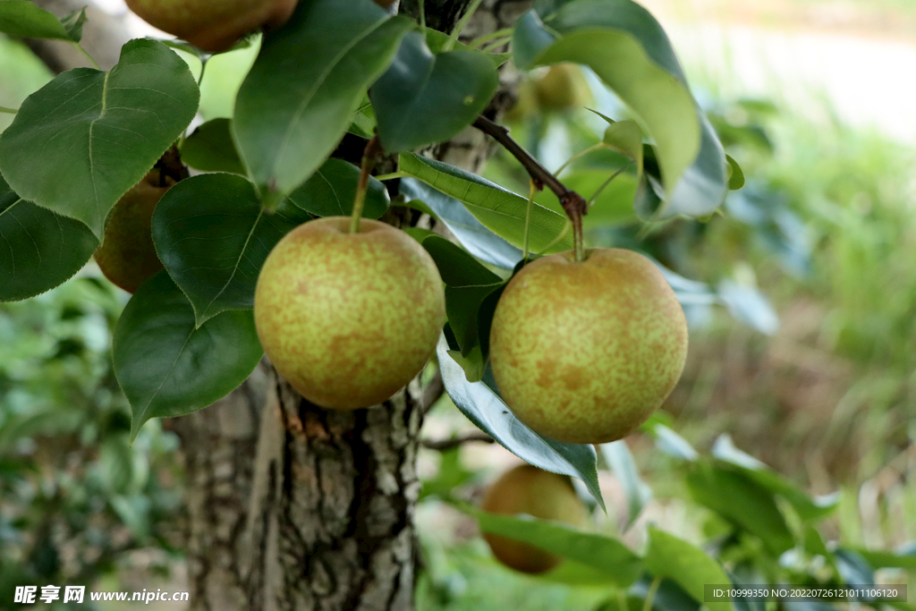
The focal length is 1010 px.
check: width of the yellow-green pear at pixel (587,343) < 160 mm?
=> Yes
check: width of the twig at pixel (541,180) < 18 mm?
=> Yes
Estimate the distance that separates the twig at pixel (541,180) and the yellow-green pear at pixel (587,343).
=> 74 mm
